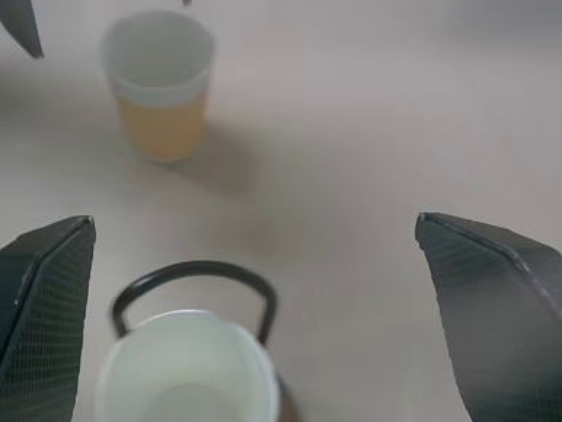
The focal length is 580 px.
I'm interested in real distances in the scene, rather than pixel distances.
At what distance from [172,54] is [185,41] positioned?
0.011 metres

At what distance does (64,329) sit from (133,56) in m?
0.281

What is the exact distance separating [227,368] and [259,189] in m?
0.135

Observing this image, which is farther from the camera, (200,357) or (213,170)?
(213,170)

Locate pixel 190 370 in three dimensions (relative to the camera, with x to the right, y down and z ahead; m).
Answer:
(-0.046, 0.080, 0.289)

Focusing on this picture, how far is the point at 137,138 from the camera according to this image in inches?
14.36

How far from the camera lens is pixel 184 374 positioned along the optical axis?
29.3cm

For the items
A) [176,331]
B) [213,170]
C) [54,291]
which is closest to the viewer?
[54,291]

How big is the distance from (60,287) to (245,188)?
29.7 cm

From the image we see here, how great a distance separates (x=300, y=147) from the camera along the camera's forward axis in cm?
39.8

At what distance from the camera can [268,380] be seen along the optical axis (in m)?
0.234

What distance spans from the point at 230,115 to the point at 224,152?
3.2cm

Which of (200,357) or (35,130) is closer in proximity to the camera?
(200,357)

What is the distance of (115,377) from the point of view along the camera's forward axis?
22.9 centimetres

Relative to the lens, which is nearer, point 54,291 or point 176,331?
point 54,291

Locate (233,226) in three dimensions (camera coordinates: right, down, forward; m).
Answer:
(-0.030, 0.009, 0.362)

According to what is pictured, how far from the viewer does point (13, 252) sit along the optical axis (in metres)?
0.075

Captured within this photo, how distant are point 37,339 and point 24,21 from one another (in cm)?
21.0

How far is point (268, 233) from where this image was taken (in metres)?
0.361

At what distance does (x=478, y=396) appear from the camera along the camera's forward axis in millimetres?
88

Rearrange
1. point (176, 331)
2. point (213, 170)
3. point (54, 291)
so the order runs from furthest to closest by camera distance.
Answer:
point (213, 170) > point (176, 331) > point (54, 291)

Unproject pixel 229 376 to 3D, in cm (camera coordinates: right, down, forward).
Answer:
(-2.6, 8.0, 28.4)

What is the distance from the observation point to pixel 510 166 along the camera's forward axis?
409mm
